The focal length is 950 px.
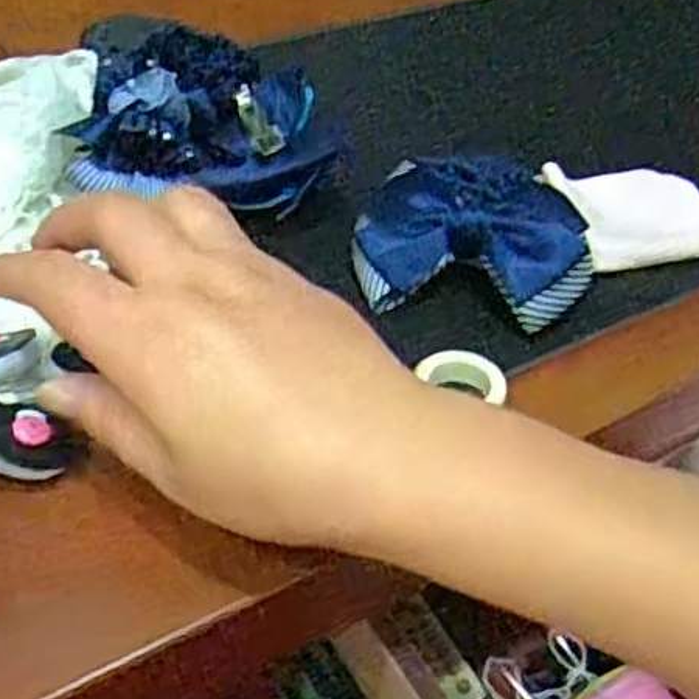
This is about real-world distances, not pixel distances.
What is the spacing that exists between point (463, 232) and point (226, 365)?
162 mm

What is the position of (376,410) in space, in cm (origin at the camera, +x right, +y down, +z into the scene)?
(0.8, 1.8, 27.5)

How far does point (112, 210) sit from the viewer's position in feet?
1.02

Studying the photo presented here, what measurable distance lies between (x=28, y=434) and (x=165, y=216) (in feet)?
0.30

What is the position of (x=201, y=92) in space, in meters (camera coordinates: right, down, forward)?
(-0.076, -0.131, 0.488)

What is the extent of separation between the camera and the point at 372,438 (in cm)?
27.2

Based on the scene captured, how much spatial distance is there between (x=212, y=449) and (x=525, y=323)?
17.5 centimetres

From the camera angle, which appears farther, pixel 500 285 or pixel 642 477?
pixel 500 285

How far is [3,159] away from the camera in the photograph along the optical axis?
1.408ft

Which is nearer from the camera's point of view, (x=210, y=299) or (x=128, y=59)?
(x=210, y=299)

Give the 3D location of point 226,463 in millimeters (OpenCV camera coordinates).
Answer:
(-35, 33, 275)

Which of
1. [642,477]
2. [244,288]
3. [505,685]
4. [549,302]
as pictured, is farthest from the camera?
[505,685]

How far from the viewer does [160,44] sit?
0.49m

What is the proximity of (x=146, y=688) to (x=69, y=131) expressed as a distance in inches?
22.98

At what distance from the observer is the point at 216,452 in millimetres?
275

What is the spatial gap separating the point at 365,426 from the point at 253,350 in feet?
0.13

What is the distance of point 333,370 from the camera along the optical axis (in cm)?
28.0

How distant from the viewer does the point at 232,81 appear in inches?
19.27

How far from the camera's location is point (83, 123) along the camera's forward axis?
446 millimetres

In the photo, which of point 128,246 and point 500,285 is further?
point 500,285

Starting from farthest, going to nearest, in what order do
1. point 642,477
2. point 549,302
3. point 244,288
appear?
point 549,302 > point 244,288 > point 642,477

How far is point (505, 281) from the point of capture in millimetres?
401

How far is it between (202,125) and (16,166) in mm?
95
